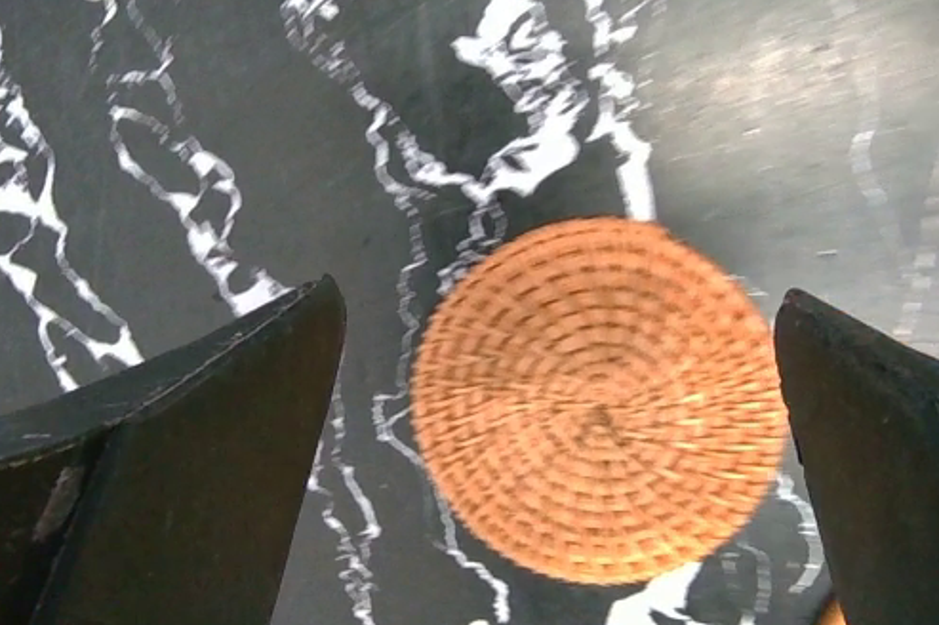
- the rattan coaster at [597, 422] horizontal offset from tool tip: 1 centimeter right.
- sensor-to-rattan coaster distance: 20 centimeters.
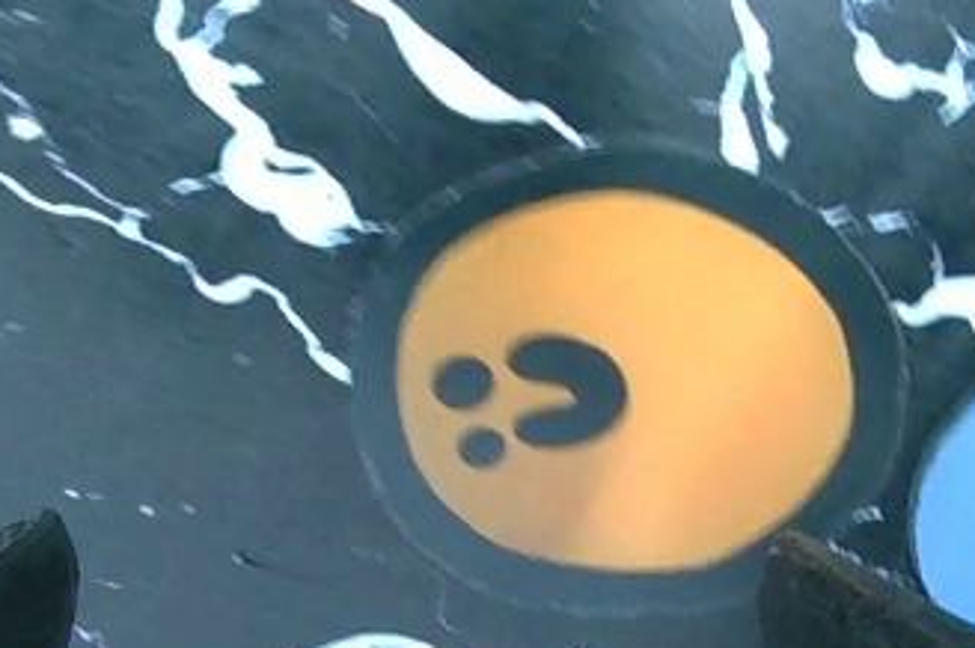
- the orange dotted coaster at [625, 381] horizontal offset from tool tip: 3 centimeters right.
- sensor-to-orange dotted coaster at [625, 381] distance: 19 centimeters.
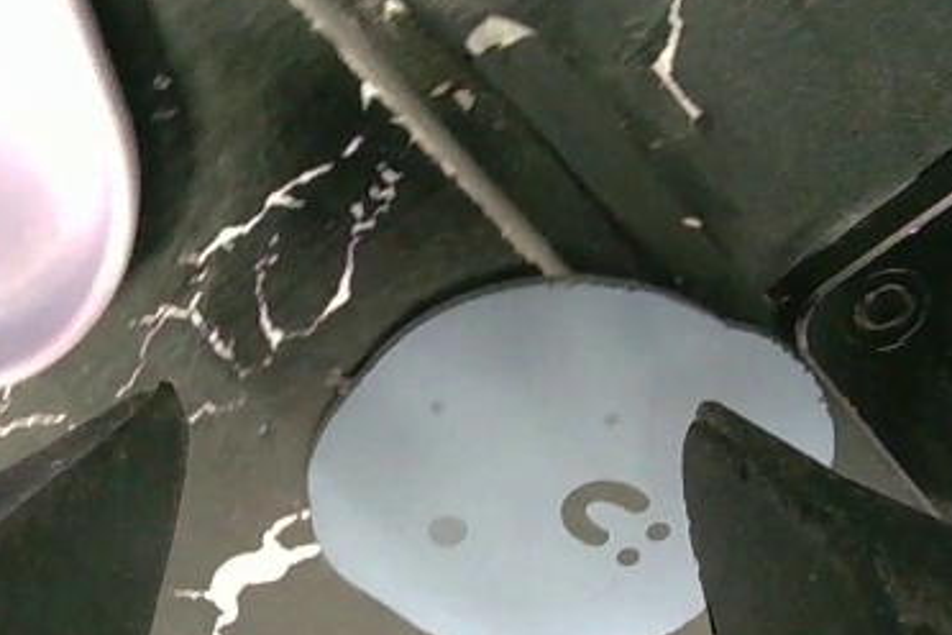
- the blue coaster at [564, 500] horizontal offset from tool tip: 2 centimeters right.
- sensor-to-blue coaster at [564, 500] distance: 18 centimeters.
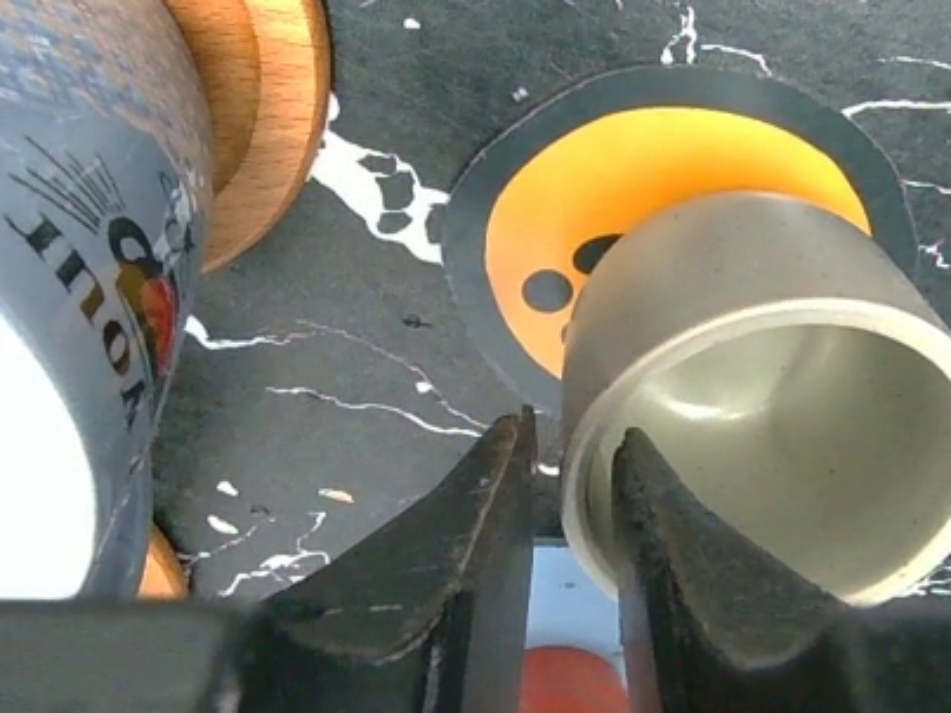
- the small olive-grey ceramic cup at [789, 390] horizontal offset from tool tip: 4 centimeters right.
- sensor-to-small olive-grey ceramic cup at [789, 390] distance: 18 centimeters.
